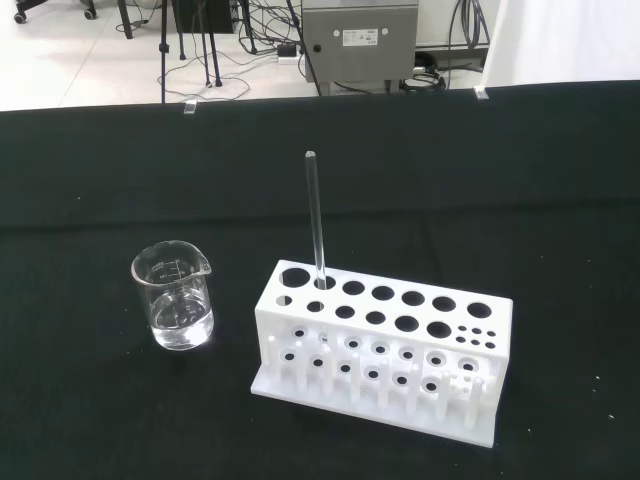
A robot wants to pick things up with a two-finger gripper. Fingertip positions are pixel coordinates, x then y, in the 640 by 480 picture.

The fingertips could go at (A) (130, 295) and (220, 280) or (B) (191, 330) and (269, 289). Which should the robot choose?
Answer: A

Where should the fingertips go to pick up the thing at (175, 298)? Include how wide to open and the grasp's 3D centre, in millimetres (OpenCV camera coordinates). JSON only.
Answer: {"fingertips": [[129, 295], [218, 272]], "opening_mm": 90, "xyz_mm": [-150, 43, 618]}

